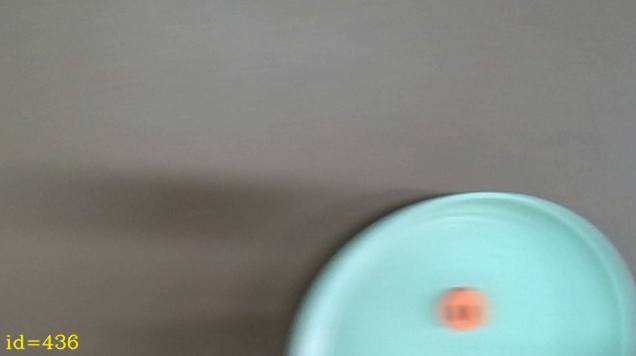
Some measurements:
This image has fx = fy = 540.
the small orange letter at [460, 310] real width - 29 millimeters
